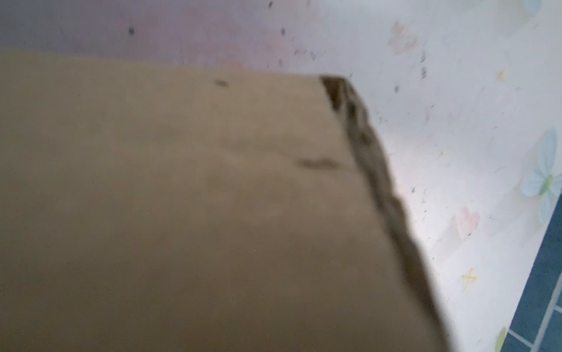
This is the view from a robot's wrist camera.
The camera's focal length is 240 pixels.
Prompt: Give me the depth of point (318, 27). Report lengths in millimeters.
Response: Estimated at 182 mm.

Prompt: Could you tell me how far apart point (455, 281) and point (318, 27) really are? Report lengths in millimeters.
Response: My estimate is 289 mm.

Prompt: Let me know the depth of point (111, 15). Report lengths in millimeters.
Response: It's about 148 mm away.

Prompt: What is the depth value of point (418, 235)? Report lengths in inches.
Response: Somewhere near 9.5 in.

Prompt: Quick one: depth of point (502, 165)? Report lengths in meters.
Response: I'd say 0.263 m.

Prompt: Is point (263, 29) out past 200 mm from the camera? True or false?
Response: False.

